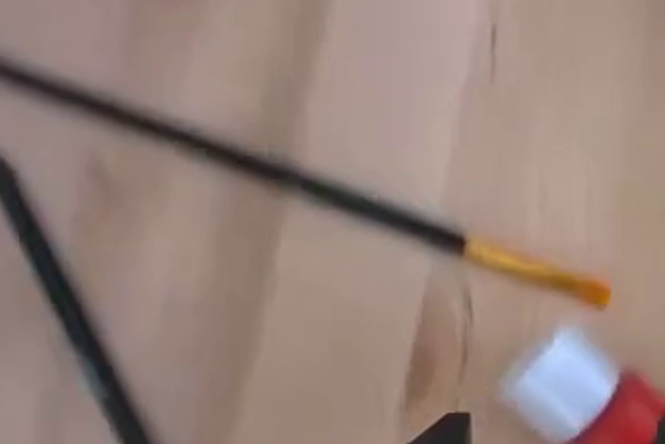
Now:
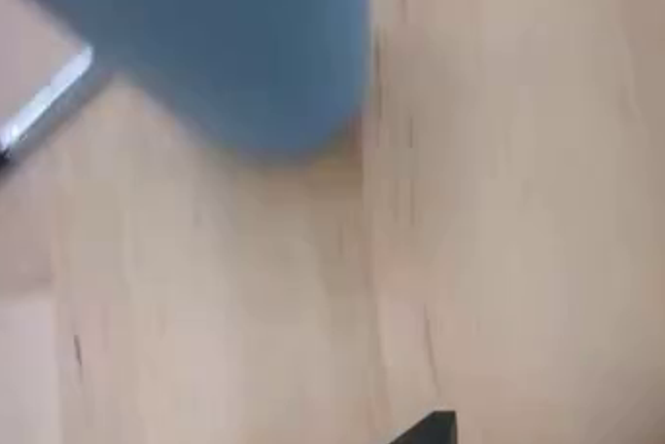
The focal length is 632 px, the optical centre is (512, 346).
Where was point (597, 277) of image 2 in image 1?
out of view
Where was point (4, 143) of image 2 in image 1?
out of view
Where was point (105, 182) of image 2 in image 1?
out of view
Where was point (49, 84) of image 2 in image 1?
out of view
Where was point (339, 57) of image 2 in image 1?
out of view
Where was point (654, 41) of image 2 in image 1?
out of view
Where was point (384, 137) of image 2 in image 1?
out of view
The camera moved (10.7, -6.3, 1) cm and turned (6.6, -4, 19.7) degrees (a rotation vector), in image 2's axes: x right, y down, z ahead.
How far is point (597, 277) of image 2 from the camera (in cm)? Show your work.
Same point in image 1: out of view, so can't triangulate
Depth by eye ≈ 19.7 cm
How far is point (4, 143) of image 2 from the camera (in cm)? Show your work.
Same point in image 1: out of view, so can't triangulate
Depth by eye ≈ 18.5 cm
